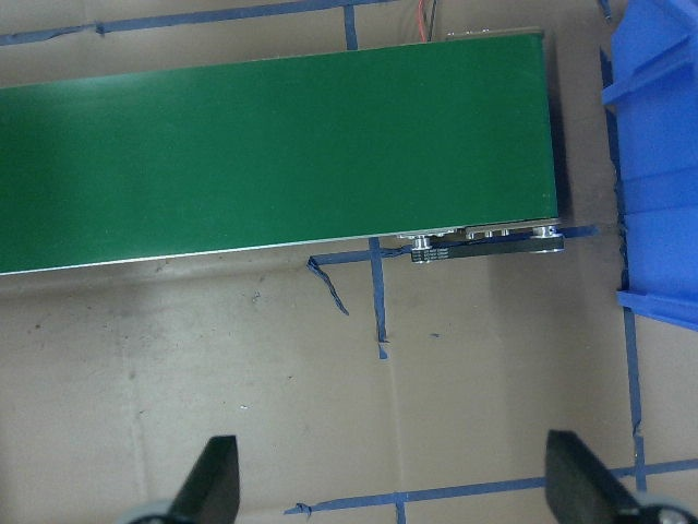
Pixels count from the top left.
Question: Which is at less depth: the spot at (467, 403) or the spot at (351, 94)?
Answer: the spot at (351, 94)

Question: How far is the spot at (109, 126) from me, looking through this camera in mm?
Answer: ~412 millimeters

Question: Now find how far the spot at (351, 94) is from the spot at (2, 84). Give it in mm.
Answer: ~339 millimeters

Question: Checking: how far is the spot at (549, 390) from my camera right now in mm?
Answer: ~490 millimeters

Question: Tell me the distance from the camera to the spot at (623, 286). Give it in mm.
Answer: ~486 millimeters

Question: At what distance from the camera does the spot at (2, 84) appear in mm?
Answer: ~477 millimeters

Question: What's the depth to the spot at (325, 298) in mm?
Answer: ~486 millimeters

